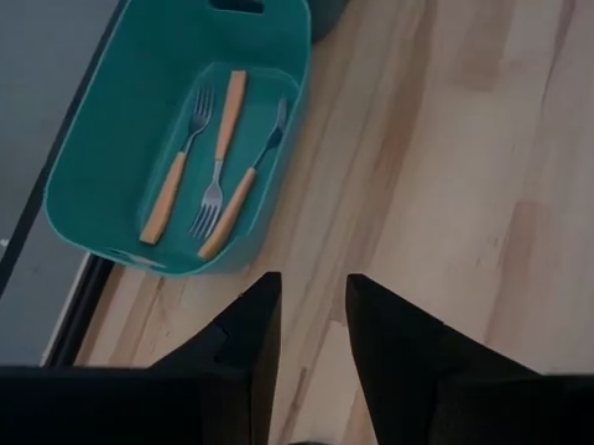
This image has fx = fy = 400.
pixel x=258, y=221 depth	35.4 cm
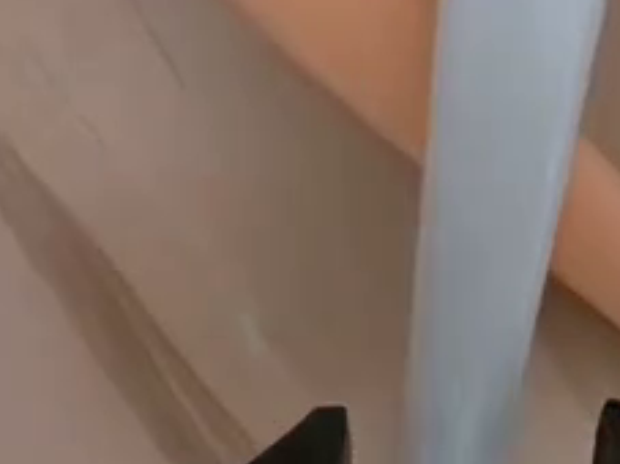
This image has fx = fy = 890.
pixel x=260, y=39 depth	11.7 cm
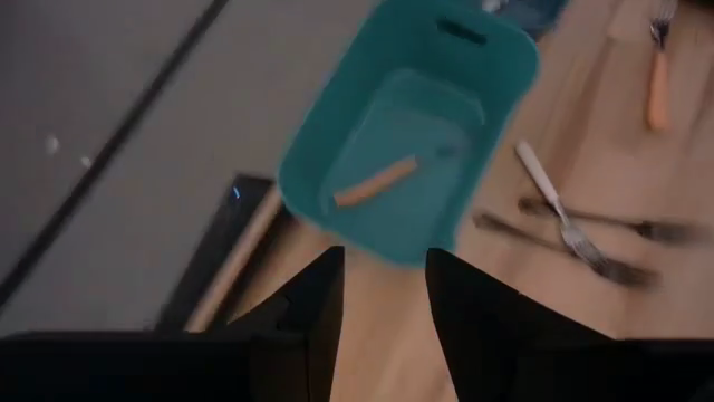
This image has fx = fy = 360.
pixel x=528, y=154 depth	44.9 cm
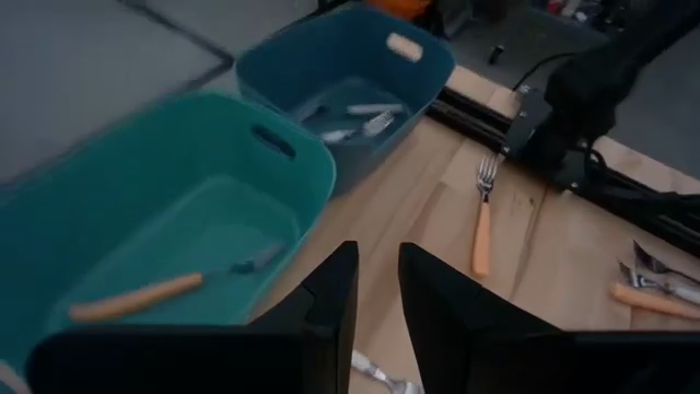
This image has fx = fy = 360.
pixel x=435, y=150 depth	53.7 cm
